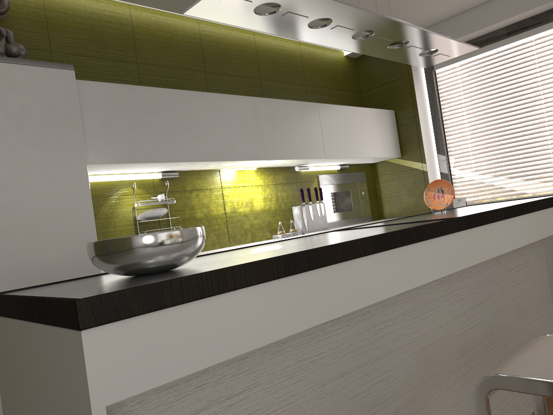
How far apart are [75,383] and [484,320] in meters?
2.01

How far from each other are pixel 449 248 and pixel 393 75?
2.97m

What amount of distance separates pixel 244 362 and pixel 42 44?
222 cm

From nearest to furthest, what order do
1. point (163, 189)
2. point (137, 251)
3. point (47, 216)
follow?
point (137, 251)
point (47, 216)
point (163, 189)

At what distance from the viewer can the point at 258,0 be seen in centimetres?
166

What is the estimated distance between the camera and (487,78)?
156 inches

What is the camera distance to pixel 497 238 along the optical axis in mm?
2046

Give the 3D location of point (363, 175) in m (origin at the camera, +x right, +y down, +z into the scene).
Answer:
(0.82, -0.30, 4.48)

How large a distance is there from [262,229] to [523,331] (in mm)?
1811

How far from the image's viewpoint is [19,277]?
2.00m

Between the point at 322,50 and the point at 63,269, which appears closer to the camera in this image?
the point at 63,269

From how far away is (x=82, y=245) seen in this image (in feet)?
7.19

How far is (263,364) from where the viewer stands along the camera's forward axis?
1.37 m

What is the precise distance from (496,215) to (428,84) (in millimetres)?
2548

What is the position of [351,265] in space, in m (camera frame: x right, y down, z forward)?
(0.21, 0.16, 1.36)

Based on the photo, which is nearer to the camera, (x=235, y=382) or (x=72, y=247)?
(x=235, y=382)

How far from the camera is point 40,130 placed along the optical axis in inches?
83.7

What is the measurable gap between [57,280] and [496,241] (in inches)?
75.0

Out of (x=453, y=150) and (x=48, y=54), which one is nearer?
(x=48, y=54)

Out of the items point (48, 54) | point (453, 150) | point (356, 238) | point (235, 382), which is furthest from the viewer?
point (453, 150)

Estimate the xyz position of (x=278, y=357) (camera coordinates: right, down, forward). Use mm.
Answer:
(6, 440, 1405)

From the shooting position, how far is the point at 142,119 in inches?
103

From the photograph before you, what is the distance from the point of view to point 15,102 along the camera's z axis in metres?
2.07
